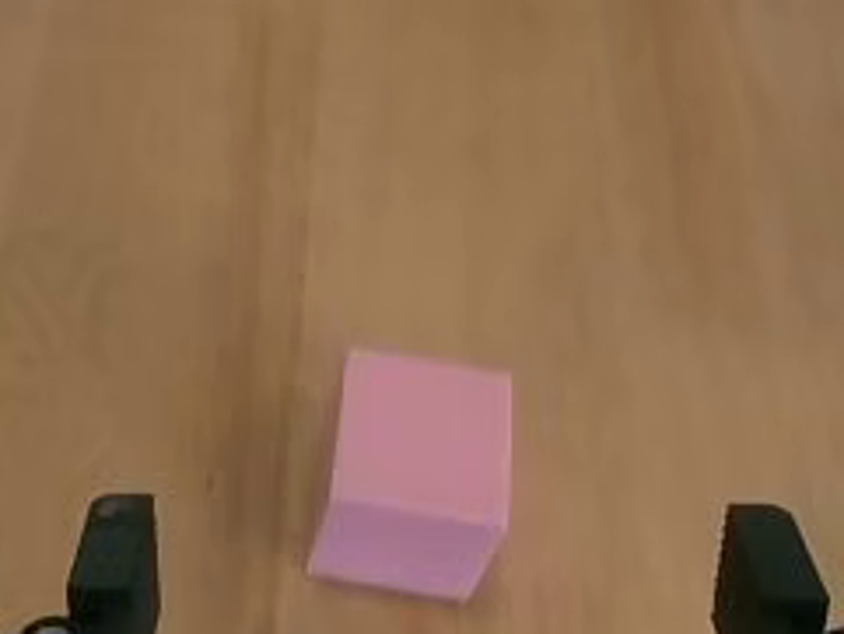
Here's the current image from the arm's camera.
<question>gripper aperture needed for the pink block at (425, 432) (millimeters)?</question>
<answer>29 millimeters</answer>
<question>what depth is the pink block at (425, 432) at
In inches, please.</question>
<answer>9.3 inches</answer>
